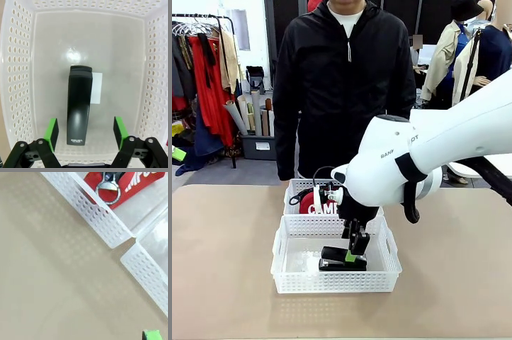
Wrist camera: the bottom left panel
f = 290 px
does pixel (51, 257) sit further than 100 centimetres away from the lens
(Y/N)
N
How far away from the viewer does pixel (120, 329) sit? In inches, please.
Its depth is about 17.5 inches.
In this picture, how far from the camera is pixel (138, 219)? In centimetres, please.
Depth: 54.5 centimetres.
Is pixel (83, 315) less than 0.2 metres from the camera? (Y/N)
N
